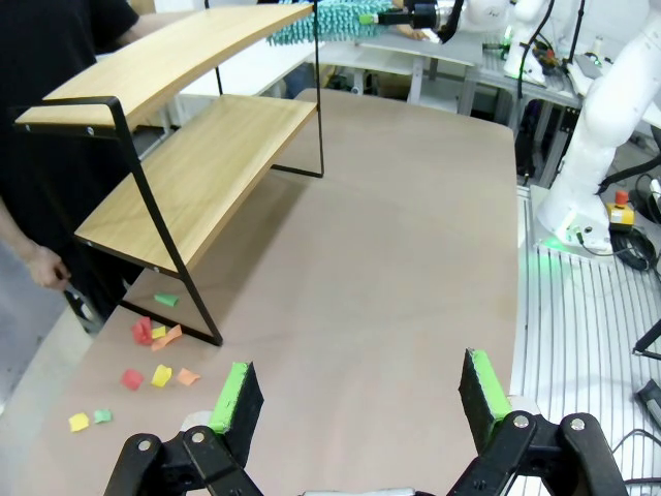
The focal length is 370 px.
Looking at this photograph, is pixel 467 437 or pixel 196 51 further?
pixel 467 437

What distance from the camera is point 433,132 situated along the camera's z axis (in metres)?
0.864

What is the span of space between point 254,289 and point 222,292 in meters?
0.050

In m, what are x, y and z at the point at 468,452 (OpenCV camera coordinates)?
(0.162, 0.241, 0.394)

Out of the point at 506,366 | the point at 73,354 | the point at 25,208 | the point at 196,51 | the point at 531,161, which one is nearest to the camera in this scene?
the point at 196,51

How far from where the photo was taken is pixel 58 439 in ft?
1.231

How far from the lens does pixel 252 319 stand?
20.63 inches

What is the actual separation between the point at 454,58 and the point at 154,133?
87.81 inches

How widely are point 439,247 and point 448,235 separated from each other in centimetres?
3.7

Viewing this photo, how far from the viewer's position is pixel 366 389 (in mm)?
455

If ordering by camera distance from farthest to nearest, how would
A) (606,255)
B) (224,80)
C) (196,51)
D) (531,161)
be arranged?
(531,161), (224,80), (606,255), (196,51)

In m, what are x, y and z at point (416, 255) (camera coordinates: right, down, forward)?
(0.132, 0.002, 0.604)

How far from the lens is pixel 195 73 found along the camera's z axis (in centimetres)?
30.3

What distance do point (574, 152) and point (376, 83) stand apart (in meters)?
2.157

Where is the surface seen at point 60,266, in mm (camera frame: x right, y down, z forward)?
(-610, 26, 675)

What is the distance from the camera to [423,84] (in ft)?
6.853

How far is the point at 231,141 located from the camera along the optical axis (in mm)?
541

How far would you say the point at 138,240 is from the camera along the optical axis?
1.322ft

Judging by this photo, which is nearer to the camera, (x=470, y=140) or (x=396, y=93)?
(x=470, y=140)

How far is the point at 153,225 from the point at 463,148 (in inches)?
27.37

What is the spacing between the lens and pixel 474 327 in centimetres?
51.3

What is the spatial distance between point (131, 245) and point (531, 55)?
195.0cm

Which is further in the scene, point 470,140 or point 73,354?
point 73,354
